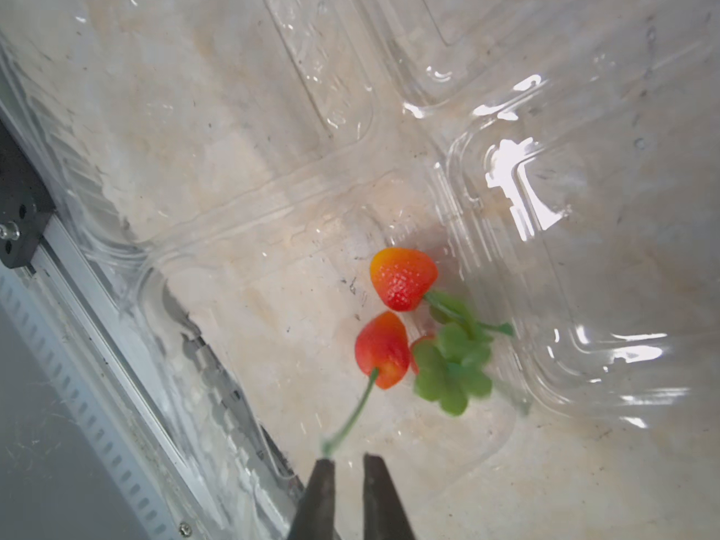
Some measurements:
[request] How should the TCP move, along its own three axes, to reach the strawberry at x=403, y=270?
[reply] 0.017m right, then 0.022m up, then 0.052m forward
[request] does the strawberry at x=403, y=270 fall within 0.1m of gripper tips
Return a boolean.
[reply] True
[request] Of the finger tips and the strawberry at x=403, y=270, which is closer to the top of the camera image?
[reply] The strawberry at x=403, y=270
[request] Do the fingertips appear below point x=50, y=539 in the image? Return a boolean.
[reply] False
